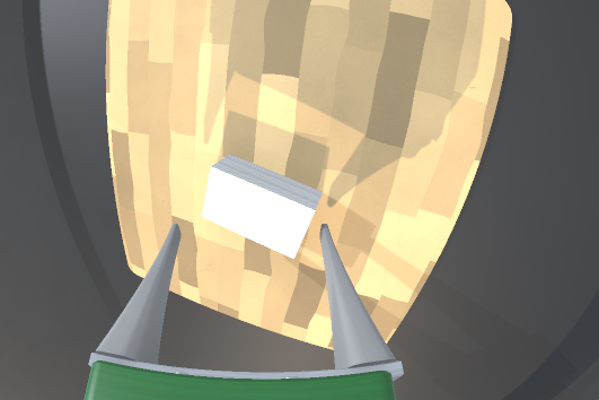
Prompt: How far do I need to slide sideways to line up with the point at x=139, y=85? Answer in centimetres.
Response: Left by 7.4 centimetres.

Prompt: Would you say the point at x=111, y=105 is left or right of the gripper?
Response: Left.

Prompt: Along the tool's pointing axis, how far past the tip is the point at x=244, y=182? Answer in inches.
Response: 0.4 inches.

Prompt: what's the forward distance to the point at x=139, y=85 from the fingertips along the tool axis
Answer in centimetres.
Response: 7.1 centimetres.

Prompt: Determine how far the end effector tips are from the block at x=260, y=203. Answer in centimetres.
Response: 1.6 centimetres.

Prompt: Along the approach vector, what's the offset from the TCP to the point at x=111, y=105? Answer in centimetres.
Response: 7.8 centimetres.

